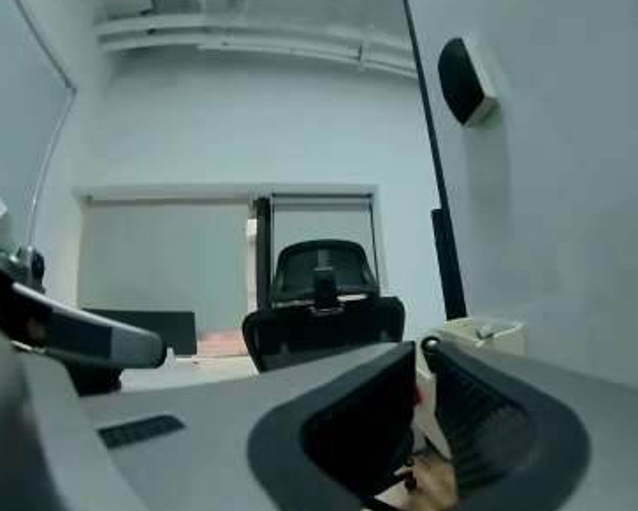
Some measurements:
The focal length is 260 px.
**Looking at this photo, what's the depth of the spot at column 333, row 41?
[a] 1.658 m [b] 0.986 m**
[a]

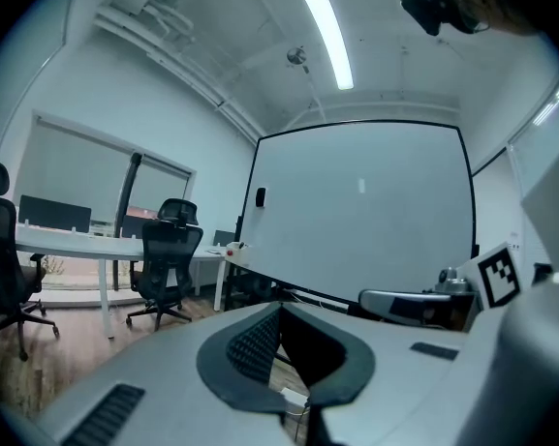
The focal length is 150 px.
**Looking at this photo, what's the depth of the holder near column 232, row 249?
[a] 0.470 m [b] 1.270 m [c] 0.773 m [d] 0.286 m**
[c]

